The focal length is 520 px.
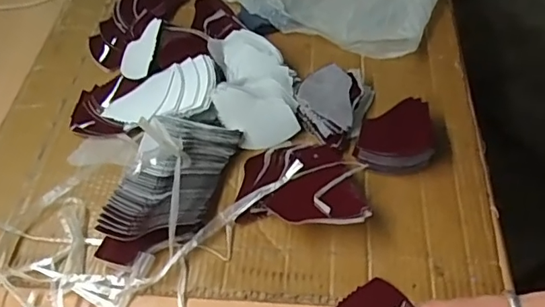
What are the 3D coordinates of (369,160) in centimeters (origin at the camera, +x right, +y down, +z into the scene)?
(11.2, 0.8, 59.5)

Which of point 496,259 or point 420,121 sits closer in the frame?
point 496,259

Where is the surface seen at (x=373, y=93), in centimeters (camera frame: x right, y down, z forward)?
(13.3, -7.8, 68.1)

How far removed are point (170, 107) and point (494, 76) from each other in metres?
1.155

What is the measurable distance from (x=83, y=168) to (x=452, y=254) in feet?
1.412

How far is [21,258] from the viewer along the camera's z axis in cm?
56.1

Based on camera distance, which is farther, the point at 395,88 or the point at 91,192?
the point at 395,88

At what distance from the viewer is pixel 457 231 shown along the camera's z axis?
1.819ft

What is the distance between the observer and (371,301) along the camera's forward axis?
512 millimetres

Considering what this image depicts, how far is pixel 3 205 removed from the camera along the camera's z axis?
1.941 feet

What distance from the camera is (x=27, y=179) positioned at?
618 millimetres

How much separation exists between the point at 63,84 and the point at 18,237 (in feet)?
0.796

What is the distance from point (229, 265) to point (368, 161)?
0.647 feet

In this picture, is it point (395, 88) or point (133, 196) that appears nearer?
point (133, 196)

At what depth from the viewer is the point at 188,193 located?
567 millimetres

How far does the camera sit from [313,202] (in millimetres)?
548

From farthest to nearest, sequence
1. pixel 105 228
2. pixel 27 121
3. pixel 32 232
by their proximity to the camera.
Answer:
pixel 27 121 > pixel 32 232 > pixel 105 228

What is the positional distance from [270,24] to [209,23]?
0.092 meters

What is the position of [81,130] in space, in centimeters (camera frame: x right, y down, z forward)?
(-24.0, -2.8, 65.2)

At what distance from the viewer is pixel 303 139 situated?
0.636 meters

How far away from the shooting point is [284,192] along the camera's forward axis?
0.555 m

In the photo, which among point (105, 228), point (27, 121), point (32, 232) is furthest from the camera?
point (27, 121)

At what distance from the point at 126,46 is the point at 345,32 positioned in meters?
0.314
